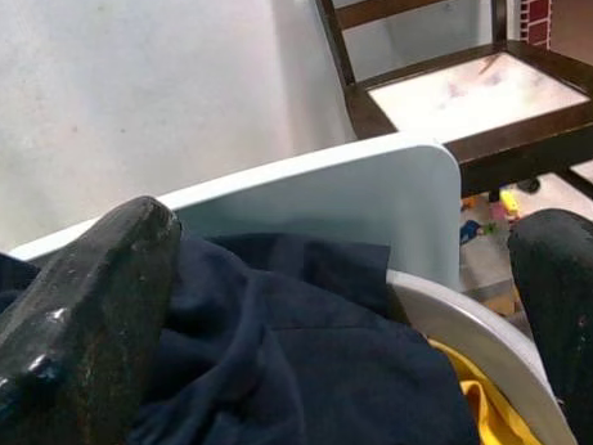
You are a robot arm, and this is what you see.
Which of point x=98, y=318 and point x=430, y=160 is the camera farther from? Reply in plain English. Ranking point x=98, y=318 and point x=430, y=160 by depth, the farther comes out as point x=430, y=160.
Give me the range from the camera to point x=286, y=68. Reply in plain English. Seen from the camera, point x=286, y=68 lies at a depth of 1092mm.
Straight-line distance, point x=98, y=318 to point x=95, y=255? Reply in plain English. The real-world distance between point x=98, y=318 and point x=95, y=255 is approximately 11mm.
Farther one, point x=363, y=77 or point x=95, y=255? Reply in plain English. Of the two, point x=363, y=77 and point x=95, y=255, the farther is point x=363, y=77.
